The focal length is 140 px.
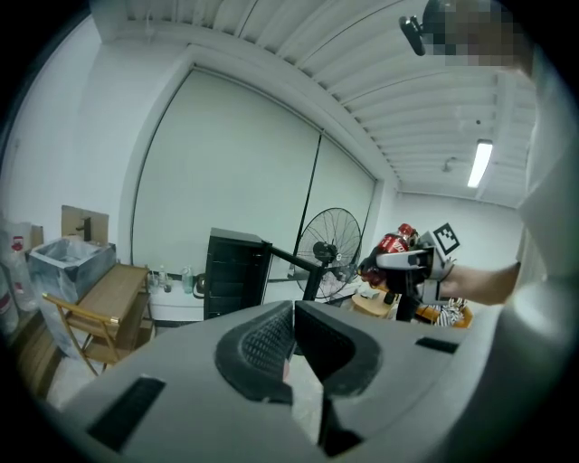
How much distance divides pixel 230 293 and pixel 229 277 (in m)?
0.17

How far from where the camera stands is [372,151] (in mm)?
2019

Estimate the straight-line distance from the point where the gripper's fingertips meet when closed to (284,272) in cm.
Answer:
72.8

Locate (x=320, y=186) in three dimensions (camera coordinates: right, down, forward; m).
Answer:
(0.420, -0.620, 1.818)

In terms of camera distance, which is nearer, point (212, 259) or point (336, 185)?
point (212, 259)

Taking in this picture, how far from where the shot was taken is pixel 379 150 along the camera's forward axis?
206.9 cm

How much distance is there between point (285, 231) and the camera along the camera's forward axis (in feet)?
5.38

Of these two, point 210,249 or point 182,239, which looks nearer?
point 210,249

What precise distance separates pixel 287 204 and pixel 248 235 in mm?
692

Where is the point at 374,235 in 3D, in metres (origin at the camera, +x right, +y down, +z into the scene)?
(1.797, 0.091, 2.635)

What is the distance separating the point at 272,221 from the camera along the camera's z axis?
1.53m

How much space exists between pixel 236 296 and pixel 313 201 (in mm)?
1439

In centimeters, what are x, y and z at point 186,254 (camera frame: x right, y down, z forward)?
(-99.3, 22.4, 111.8)

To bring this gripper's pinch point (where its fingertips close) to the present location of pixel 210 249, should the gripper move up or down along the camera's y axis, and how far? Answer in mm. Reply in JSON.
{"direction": "down", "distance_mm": 50}

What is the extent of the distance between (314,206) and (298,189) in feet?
1.09

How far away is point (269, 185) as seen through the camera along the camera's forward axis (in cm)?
143.2

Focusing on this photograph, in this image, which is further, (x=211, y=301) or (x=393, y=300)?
(x=393, y=300)

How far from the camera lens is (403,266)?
0.653 ft

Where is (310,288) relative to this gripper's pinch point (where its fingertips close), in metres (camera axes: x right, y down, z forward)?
(0.092, 0.228, 0.532)

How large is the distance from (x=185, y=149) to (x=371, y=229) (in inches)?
128.19

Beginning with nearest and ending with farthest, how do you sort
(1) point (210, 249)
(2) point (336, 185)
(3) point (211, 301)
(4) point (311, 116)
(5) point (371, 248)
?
1. (1) point (210, 249)
2. (3) point (211, 301)
3. (4) point (311, 116)
4. (2) point (336, 185)
5. (5) point (371, 248)

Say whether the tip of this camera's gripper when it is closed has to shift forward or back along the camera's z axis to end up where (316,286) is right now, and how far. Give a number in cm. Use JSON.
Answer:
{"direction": "forward", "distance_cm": 52.9}

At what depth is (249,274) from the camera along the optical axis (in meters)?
1.07

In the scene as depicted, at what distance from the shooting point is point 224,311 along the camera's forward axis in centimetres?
105.9

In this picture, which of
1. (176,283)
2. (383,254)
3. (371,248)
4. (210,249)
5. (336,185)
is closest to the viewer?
(383,254)

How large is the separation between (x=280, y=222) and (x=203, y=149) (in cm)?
111.0

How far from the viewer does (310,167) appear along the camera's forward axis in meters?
1.68
